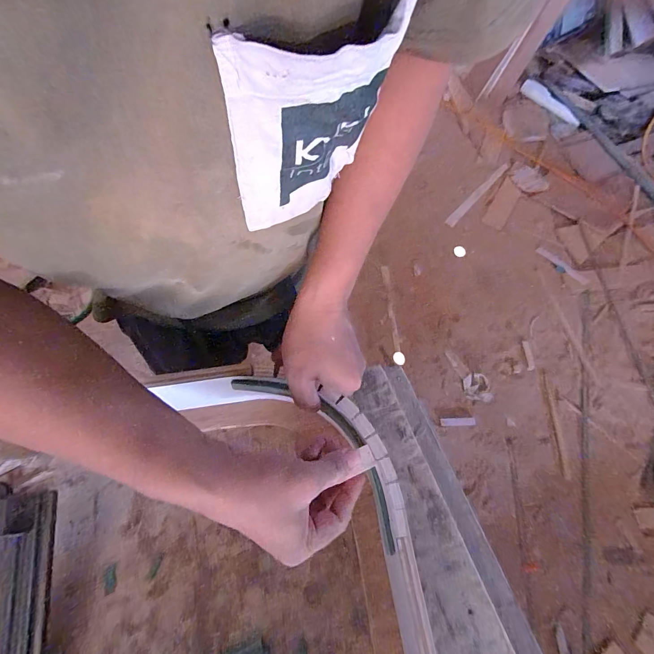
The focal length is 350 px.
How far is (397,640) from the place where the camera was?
33.3 centimetres

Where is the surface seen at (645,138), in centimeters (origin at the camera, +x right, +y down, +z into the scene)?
(144.3, -85.5, 158.6)

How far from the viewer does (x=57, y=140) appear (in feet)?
0.506

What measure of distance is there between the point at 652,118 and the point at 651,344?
1.085m

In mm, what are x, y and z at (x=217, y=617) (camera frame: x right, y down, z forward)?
(-108, 286, 346)

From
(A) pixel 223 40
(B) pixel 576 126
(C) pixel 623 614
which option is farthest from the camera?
(B) pixel 576 126

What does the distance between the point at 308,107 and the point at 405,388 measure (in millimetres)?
380

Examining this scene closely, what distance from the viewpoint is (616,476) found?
1.110 m

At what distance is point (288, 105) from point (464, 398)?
1255 millimetres

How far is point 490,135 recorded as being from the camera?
179.9cm

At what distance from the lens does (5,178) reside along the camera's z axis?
15.8cm

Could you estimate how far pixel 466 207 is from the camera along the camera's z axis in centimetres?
164.4

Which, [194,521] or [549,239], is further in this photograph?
[549,239]

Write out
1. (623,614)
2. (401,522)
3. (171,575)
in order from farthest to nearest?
(623,614)
(171,575)
(401,522)

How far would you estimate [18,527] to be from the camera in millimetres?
313

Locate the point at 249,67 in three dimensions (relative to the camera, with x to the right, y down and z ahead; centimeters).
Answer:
(-3.3, -11.1, 15.0)

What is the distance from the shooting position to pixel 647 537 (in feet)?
3.368

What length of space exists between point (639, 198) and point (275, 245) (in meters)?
1.960

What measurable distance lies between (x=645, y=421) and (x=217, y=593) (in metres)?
1.439

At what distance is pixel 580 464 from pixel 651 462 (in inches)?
8.53

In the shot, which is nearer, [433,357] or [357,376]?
[357,376]

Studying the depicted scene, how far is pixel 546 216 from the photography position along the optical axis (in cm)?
162.2

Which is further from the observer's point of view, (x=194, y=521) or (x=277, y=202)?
(x=194, y=521)
